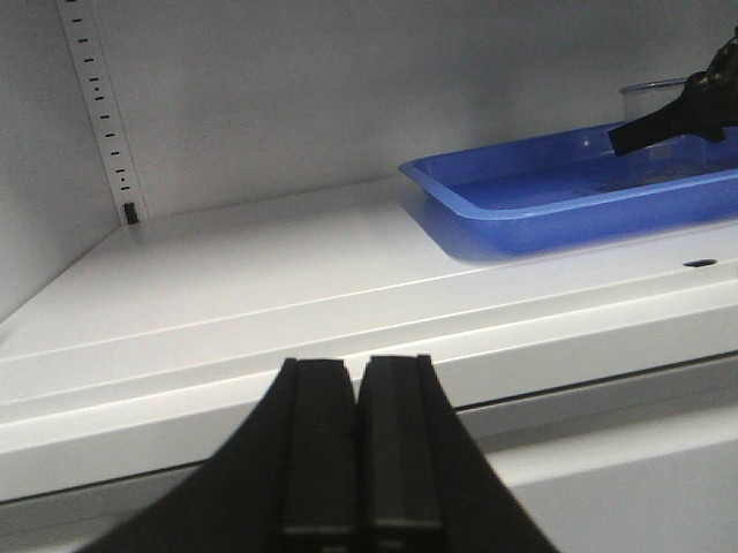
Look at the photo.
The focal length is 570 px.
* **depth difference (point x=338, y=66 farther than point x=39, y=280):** 19.8 centimetres.
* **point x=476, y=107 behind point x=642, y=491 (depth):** 39.7 centimetres.
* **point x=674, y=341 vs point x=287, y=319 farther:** Point x=287, y=319.
